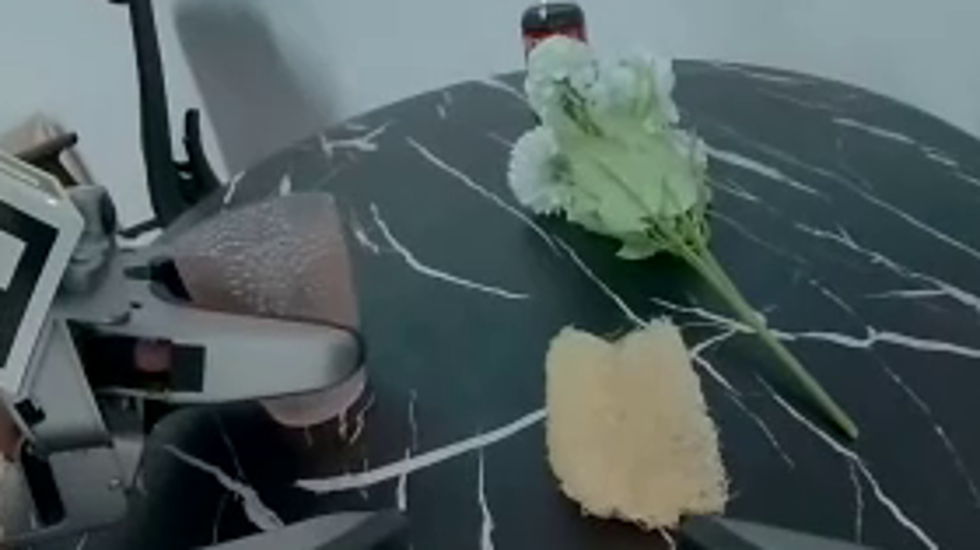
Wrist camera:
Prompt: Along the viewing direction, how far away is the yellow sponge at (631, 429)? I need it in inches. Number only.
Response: 7.8

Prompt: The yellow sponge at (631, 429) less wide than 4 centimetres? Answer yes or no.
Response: no

